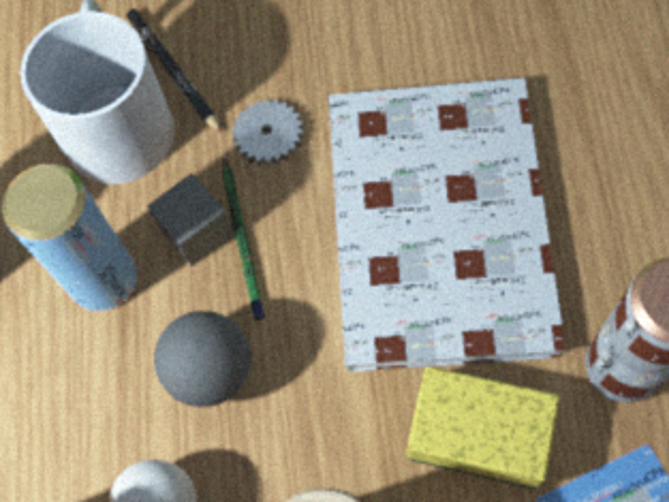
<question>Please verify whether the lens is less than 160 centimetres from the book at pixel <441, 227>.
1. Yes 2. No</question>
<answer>1</answer>
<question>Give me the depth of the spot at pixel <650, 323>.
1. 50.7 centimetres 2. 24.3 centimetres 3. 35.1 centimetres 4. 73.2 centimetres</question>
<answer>1</answer>
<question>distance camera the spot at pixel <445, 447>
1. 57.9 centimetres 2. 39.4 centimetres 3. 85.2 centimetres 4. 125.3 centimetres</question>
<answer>1</answer>
